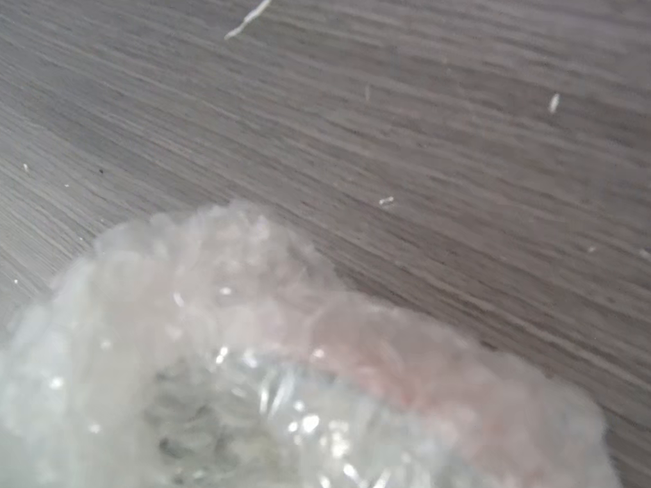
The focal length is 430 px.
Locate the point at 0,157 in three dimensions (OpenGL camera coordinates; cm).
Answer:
(-15.5, 3.8, -23.8)

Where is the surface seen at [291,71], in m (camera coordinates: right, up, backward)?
(-0.008, 0.041, -0.117)

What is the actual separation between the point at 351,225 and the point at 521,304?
0.05 metres

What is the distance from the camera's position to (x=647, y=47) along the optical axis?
0.07 meters

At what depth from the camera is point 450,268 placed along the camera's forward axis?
9.8 centimetres

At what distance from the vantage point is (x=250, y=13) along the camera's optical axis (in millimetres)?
122

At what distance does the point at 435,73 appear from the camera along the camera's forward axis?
9.3 centimetres

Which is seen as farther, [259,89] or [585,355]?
[259,89]

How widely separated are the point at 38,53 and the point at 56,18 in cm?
2.1

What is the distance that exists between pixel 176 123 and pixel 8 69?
0.369 ft

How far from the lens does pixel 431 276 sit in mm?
101

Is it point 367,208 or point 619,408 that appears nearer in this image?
point 619,408

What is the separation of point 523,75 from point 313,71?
0.171 feet

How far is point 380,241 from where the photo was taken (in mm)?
108

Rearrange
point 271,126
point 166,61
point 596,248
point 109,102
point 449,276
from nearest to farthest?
point 596,248, point 449,276, point 271,126, point 166,61, point 109,102

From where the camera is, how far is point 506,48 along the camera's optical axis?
3.26 inches

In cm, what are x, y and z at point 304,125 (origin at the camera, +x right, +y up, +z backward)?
(-0.5, 2.9, -11.7)

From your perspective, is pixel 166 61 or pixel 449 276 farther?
pixel 166 61

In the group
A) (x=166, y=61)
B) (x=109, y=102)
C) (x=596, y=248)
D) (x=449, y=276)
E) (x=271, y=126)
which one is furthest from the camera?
(x=109, y=102)

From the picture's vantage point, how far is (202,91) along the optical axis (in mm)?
139

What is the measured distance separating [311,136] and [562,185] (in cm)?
6.3

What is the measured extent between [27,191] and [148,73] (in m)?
0.11

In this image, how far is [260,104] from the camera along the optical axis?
12.6 cm
